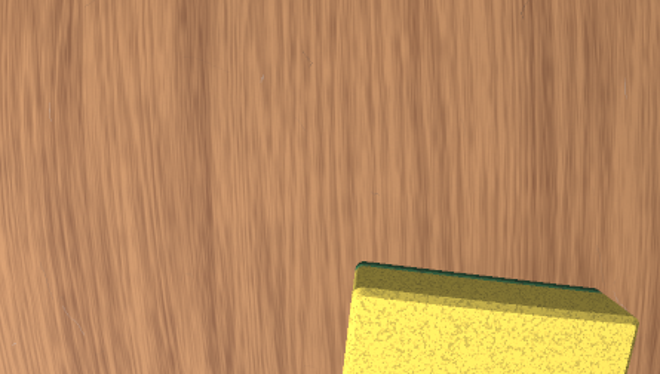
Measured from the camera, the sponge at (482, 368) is 6.2 in away.
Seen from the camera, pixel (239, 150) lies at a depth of 7.6 in.
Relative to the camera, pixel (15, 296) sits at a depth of 8.1 in.
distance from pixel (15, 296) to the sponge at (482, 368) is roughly 6.9 in
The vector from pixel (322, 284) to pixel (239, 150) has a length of 2.1 in.
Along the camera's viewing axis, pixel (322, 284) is 7.7 in out.
